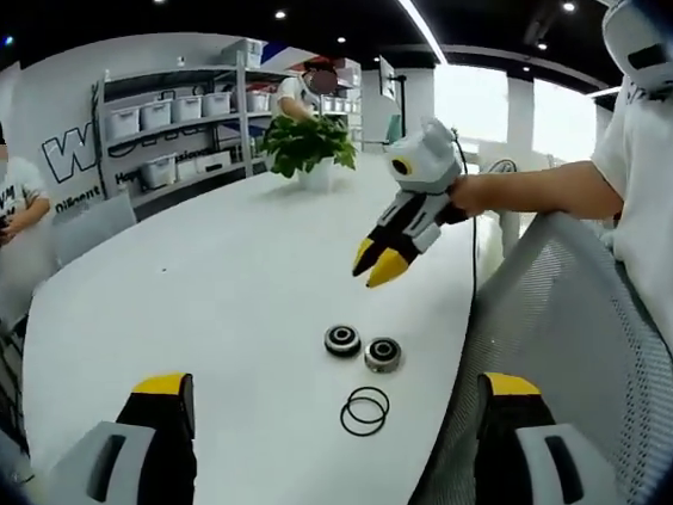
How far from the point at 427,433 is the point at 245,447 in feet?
0.592

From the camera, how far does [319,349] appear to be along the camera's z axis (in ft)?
0.978

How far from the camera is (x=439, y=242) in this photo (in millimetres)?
525

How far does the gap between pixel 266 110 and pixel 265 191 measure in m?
2.147

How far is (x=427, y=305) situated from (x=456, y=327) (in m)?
0.061

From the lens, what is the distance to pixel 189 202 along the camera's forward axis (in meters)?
1.046

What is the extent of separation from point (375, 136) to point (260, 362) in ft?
19.840

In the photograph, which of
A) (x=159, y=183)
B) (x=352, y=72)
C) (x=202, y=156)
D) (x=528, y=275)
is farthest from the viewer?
(x=352, y=72)

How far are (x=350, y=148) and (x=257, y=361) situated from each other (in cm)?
84.2

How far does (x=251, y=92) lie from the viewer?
2.293m

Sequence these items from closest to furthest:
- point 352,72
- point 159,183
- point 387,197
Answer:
point 387,197
point 159,183
point 352,72

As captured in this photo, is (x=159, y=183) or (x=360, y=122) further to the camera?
(x=360, y=122)

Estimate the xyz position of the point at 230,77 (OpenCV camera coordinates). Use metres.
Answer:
(-1.223, -2.010, 2.189)

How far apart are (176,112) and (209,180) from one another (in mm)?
1009

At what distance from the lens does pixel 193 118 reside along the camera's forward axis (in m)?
1.793

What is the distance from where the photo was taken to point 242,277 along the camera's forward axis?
45.1 cm

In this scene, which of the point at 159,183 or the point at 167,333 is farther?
the point at 159,183

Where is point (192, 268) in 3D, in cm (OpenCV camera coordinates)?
(-31.9, 3.1, 49.5)

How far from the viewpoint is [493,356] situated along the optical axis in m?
0.247

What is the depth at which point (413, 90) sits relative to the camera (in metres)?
4.859

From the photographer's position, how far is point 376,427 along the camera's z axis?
20.0 cm

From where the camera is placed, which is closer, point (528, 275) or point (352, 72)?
point (528, 275)

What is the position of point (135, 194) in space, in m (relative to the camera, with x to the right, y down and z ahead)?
(-1.990, -0.598, 1.862)
